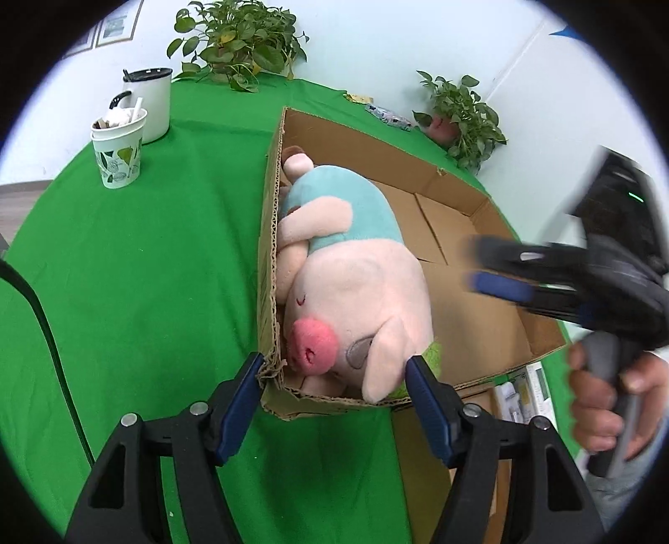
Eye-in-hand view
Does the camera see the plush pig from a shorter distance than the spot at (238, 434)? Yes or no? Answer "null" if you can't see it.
no

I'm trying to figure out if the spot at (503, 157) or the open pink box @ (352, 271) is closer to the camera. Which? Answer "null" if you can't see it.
null

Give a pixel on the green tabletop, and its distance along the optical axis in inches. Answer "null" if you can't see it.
(146, 272), 7.0 inches

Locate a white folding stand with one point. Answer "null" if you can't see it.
null

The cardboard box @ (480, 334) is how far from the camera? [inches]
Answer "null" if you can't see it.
12.2

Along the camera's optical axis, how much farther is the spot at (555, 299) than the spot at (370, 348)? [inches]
0.8

